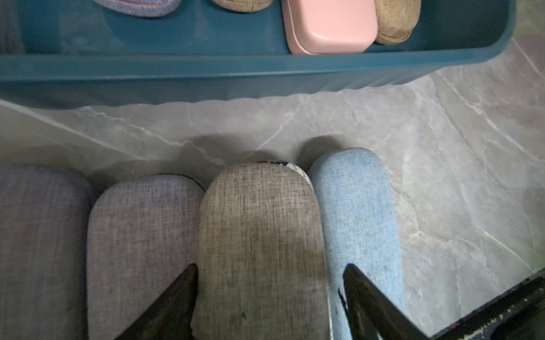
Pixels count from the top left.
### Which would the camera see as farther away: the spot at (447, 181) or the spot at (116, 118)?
spot at (447, 181)

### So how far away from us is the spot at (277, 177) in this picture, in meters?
0.09

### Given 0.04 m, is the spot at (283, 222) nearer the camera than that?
No.

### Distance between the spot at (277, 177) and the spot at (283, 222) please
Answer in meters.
0.02

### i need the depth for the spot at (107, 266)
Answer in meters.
0.09

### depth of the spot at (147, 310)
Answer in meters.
0.07

